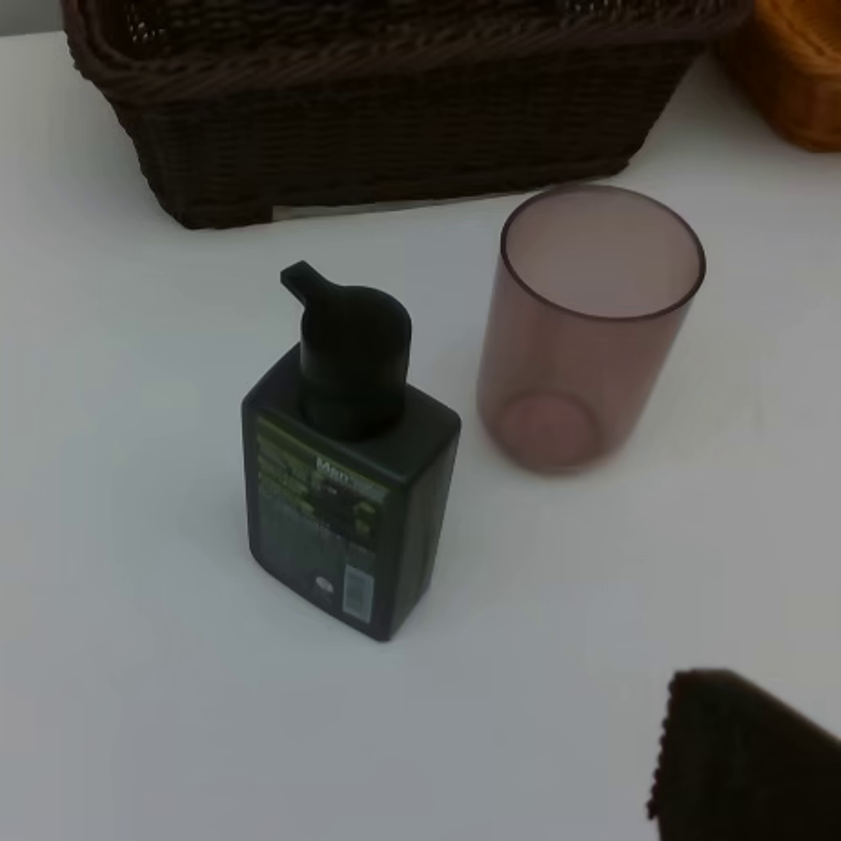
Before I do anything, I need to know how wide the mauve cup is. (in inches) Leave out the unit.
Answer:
2.5
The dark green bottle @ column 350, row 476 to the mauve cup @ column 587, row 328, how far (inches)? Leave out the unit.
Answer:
3.9
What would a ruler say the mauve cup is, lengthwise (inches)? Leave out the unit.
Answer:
4.4
